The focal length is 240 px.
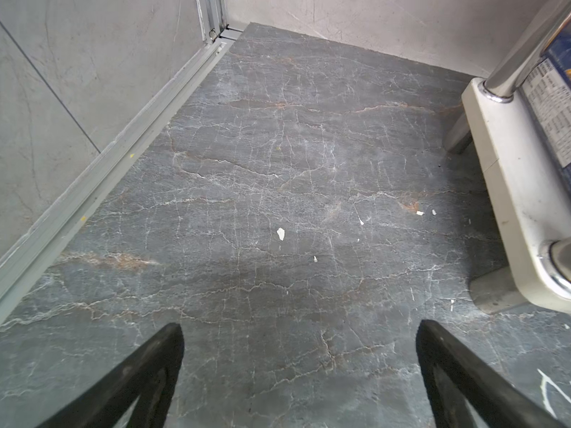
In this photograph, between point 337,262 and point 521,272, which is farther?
point 337,262

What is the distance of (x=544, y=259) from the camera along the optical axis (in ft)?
0.401

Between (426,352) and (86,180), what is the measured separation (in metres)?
0.338

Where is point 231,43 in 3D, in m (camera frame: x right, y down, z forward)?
(-0.076, -0.230, 0.342)

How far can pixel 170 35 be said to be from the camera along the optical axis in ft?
1.141

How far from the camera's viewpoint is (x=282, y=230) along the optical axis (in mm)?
201

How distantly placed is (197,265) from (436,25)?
439mm

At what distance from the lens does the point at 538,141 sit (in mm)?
174

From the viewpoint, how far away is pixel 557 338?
0.546 feet

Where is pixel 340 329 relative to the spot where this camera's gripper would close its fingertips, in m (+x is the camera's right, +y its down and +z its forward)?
(0.033, 0.027, 0.070)

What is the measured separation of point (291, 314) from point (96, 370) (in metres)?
0.118

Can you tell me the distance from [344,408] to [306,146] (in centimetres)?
20.4

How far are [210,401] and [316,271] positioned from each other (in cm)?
9.9

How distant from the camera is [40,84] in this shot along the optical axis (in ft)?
0.721

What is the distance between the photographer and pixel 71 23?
0.228m

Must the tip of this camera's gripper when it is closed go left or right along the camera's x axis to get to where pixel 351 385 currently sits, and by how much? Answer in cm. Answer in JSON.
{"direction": "right", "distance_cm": 3.6}

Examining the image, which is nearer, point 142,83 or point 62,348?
point 62,348

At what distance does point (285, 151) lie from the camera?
0.245m

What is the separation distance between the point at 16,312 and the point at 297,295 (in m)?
0.180

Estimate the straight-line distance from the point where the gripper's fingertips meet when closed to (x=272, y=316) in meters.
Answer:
0.077

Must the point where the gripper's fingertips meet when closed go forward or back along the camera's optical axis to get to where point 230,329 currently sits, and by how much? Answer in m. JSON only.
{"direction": "forward", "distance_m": 0.069}

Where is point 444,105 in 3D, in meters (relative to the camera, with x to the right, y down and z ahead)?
(0.210, -0.134, 0.297)

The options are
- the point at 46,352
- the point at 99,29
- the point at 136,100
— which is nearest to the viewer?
the point at 46,352

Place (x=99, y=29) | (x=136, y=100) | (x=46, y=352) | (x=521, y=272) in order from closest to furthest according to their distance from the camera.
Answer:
(x=521, y=272)
(x=46, y=352)
(x=99, y=29)
(x=136, y=100)

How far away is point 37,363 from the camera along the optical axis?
155 millimetres

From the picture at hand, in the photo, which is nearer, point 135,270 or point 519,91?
point 135,270

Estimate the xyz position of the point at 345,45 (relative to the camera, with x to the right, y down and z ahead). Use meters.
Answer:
(0.094, -0.246, 0.358)
